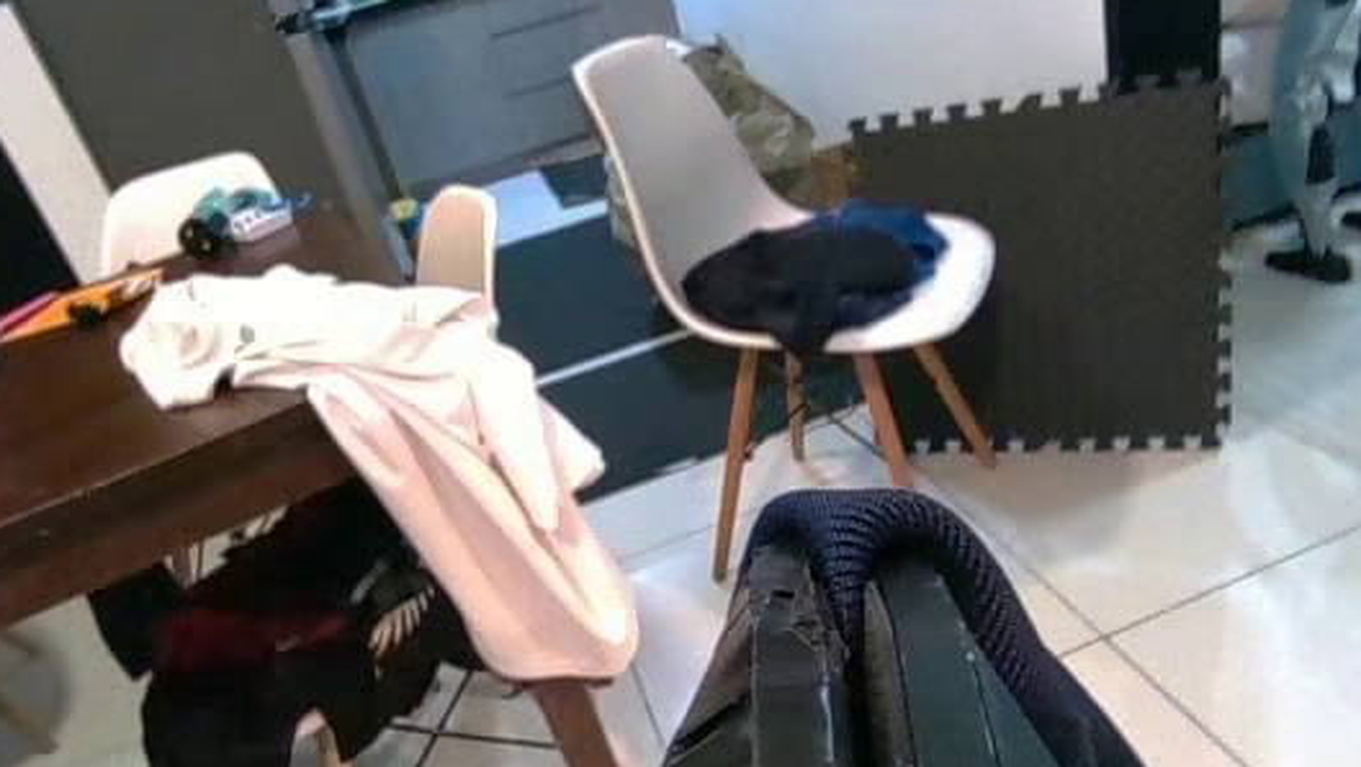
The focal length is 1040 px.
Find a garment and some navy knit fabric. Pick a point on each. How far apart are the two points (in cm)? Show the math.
Garment: at (433, 407), depth ≈ 74.2 cm
Navy knit fabric: at (850, 534), depth ≈ 9.5 cm
Gap across the image ≈ 22.3 cm
Depth gap = 74.2 - 9.5 = 64.7 cm
Straight-line distance = √(gap across the image² + depth gap²) = √(22.3² + 64.7²) = 68.4 cm
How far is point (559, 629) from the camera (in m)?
0.806
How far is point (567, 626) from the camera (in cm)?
80.4
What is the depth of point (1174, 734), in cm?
106.1
